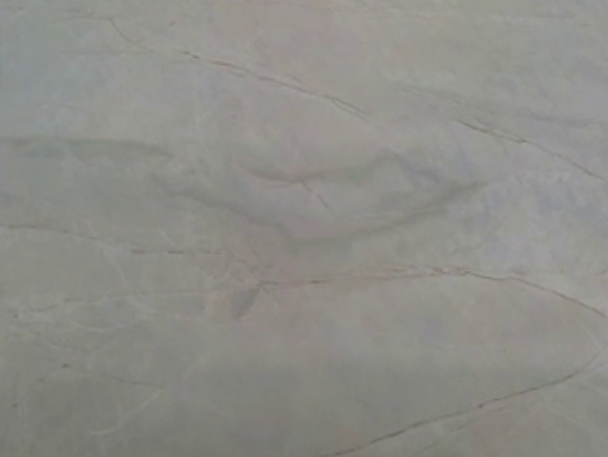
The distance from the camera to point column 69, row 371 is 16.5 cm.
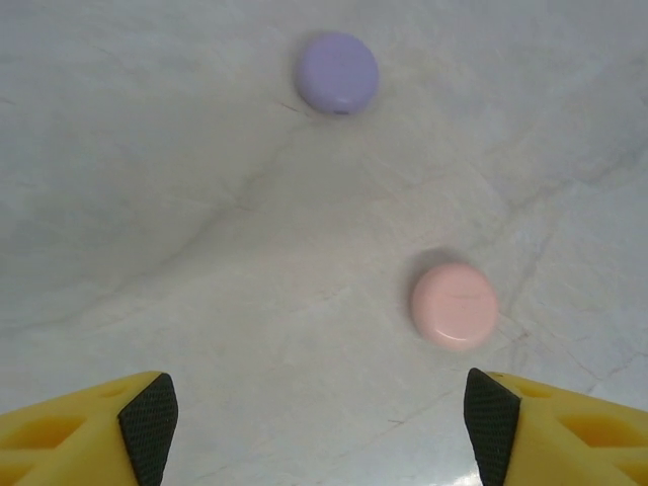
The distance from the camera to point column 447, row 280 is 22.3 cm.
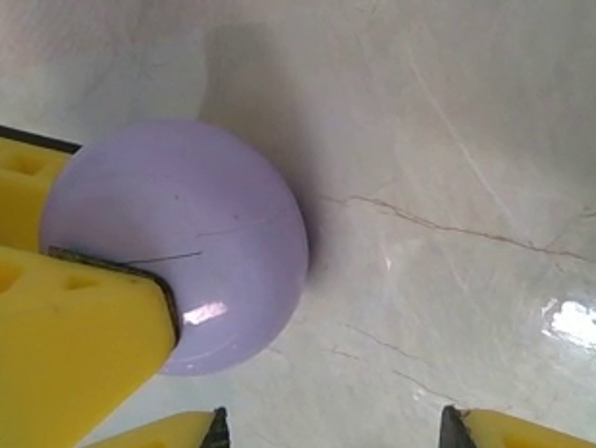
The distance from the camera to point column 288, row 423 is 17.6 cm.
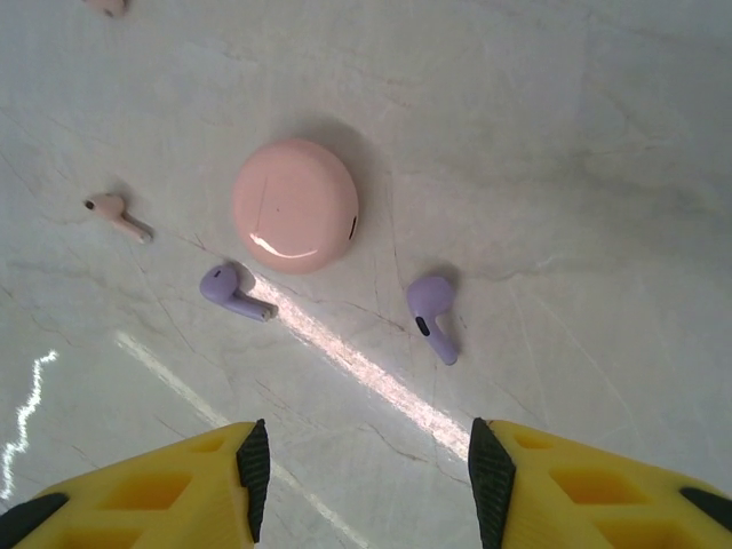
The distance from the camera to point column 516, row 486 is 6.6 cm.
